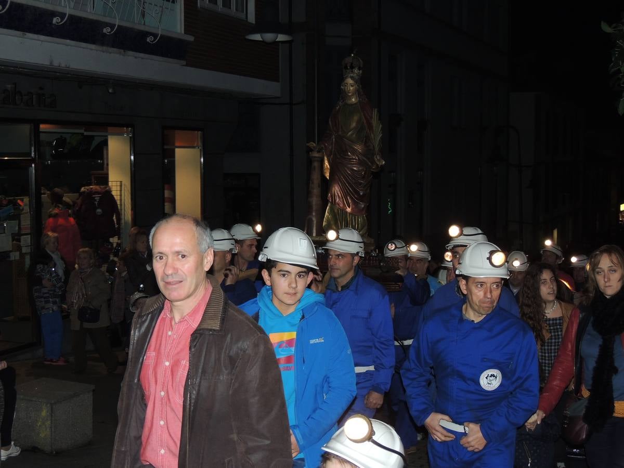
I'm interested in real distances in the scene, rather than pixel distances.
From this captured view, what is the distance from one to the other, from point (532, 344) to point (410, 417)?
3301 mm

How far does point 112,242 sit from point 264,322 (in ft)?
34.9

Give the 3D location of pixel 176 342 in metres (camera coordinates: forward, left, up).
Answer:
(3.62, 0.61, -0.48)

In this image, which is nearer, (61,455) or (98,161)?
(61,455)

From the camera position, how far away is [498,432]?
4.87 metres

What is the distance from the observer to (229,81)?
52.0ft

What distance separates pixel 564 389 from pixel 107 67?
9.07m

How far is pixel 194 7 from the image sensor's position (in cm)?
1487

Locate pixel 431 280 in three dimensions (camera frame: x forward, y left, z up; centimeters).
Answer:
(916, -136, -53)

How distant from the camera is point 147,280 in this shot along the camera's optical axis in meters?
9.52

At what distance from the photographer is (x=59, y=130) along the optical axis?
13227 millimetres

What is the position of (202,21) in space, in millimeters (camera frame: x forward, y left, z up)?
(15117, 2044, 3977)

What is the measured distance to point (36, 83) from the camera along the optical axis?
1253 centimetres

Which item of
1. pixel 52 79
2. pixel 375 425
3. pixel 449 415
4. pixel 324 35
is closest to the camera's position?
pixel 375 425

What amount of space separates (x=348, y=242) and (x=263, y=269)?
6.49 feet

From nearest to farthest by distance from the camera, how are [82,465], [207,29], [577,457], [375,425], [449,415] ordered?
[375,425] → [449,415] → [577,457] → [82,465] → [207,29]

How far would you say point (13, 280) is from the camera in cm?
1232

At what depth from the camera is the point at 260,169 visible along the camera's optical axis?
22.6m

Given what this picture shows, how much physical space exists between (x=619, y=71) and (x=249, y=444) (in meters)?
4.92

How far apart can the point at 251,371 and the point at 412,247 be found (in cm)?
575

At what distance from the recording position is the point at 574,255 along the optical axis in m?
12.4

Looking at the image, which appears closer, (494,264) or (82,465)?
(494,264)

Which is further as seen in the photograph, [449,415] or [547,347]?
[547,347]
